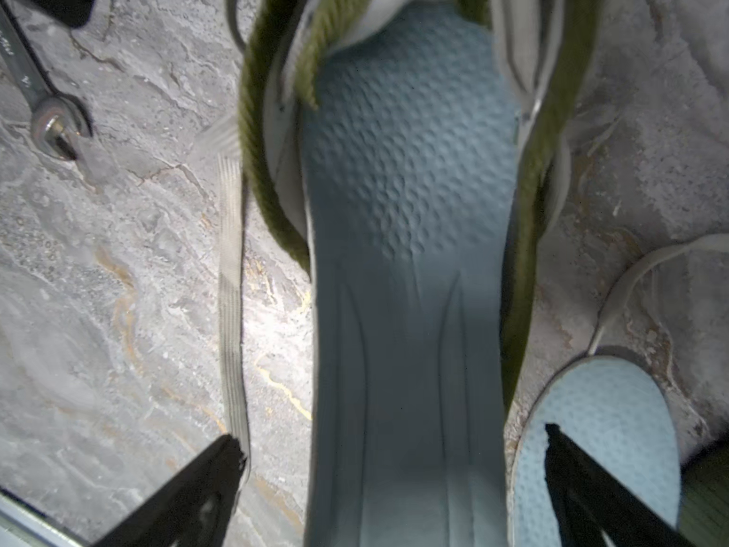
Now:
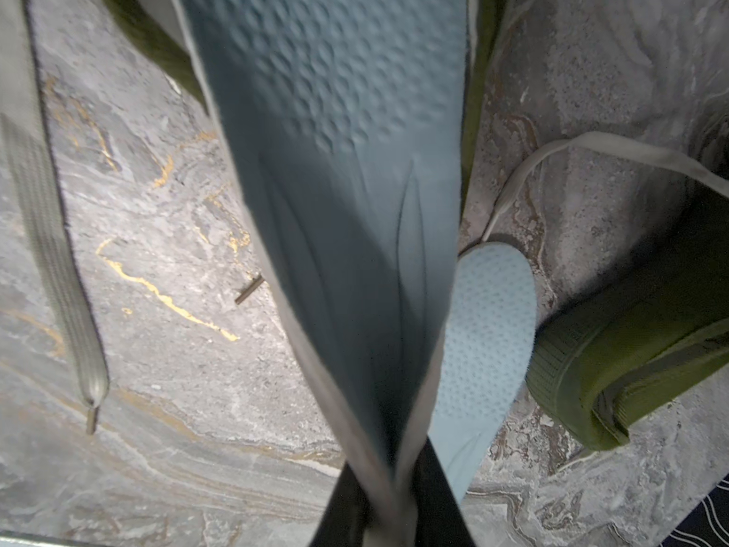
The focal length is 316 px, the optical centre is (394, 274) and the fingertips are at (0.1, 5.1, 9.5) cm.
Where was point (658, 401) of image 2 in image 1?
out of view
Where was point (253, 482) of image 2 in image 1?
out of view
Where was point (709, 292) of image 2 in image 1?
out of view
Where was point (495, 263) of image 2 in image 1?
[608, 379]
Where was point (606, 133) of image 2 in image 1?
out of view
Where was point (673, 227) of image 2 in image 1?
out of view
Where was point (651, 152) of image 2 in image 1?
out of view
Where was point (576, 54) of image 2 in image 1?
[673, 164]
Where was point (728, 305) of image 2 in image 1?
out of view
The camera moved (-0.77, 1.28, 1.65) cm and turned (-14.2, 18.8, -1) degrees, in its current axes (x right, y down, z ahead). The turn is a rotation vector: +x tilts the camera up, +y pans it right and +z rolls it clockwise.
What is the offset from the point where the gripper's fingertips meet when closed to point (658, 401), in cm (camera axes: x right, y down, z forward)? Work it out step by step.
In image 1: out of view, so can't triangulate
Depth by eye ≈ 19.7 cm
Right of the camera ≈ 16.5 cm
Down from the camera ≈ 7.4 cm
Offset = (right, down, depth) - fingertips = (16.5, 7.4, 19.7) - (0.1, 5.1, 9.5) = (16.4, 2.3, 10.2) cm
Would the fingertips close on that exact spot? no
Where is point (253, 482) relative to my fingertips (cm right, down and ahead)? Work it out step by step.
In image 1: out of view, so can't triangulate
Depth by eye ≈ 19.7 cm
Right of the camera ≈ -8.8 cm
Down from the camera ≈ 12.1 cm
Offset = (right, down, depth) - fingertips = (-8.8, 12.1, 19.7) - (0.1, 5.1, 9.5) = (-8.9, 7.0, 10.2) cm
Would the fingertips close on that exact spot? no
